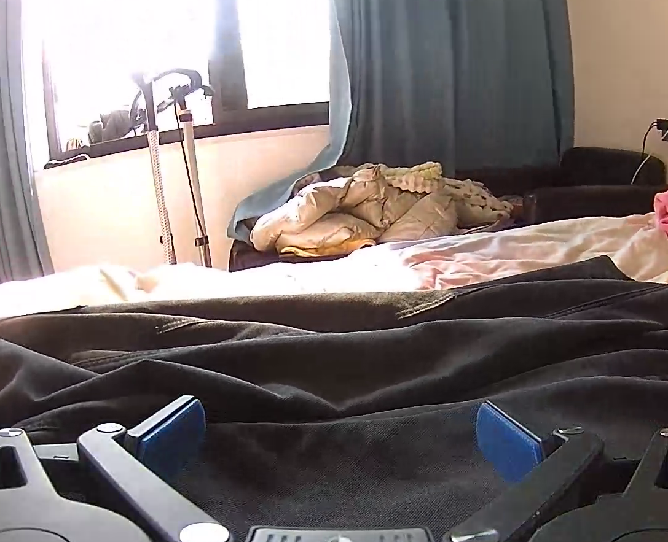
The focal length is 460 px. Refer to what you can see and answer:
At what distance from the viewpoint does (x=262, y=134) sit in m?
1.768

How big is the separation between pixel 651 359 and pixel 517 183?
174.7cm

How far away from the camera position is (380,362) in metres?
0.348

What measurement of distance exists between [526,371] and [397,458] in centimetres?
14.2

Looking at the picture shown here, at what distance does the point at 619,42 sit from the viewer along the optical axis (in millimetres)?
1495

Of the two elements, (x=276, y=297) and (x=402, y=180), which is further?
(x=402, y=180)

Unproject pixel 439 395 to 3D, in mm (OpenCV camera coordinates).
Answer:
(76, 90, 319)

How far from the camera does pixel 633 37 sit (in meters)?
1.407

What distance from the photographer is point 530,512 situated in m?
0.064

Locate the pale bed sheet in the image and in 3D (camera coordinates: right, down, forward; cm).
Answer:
(542,245), at (34.8, -4.5, 71.5)

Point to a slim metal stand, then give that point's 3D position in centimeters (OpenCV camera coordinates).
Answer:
(194, 174), at (-44.1, -31.1, 139.7)

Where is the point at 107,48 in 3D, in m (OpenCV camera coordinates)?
(-0.991, -0.987, 1.678)

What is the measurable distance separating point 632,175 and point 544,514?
6.096ft

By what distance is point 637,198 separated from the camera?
126.2cm

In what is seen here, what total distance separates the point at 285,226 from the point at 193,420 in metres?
1.211

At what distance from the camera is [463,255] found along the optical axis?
712mm

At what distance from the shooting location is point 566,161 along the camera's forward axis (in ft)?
6.262

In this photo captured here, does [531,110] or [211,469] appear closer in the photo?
[211,469]

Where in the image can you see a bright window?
[149, 6]

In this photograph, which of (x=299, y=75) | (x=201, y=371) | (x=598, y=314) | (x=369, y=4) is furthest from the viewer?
(x=299, y=75)
